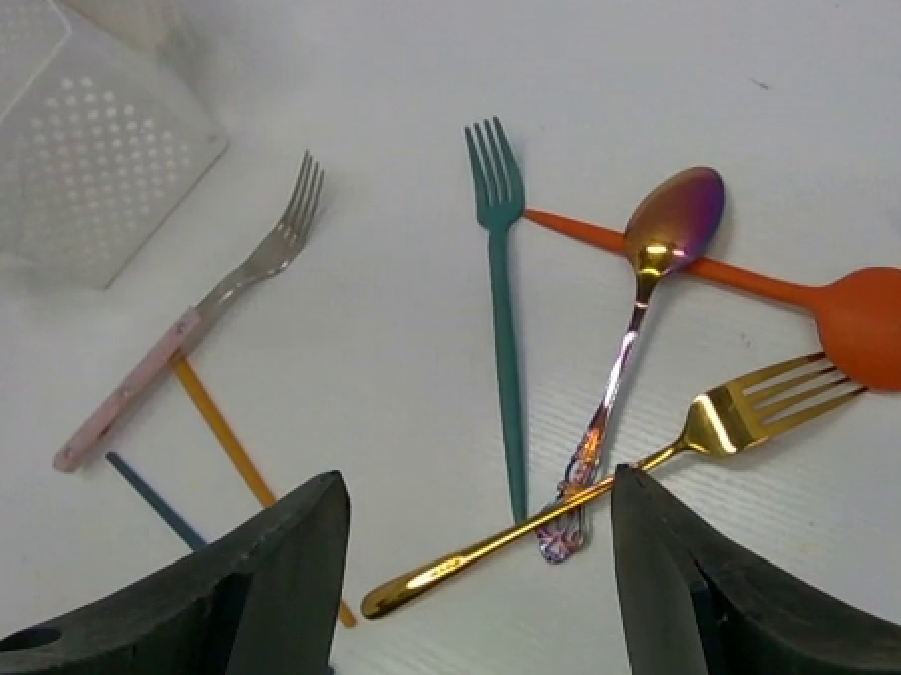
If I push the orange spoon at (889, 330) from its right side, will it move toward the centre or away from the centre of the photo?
toward the centre

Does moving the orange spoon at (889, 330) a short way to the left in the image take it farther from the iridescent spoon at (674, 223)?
no

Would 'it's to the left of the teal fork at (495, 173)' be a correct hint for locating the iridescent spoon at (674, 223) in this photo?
no

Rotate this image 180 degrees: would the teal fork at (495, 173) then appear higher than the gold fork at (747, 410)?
no

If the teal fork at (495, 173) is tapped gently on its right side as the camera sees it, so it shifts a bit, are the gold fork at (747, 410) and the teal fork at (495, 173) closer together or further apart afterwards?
further apart

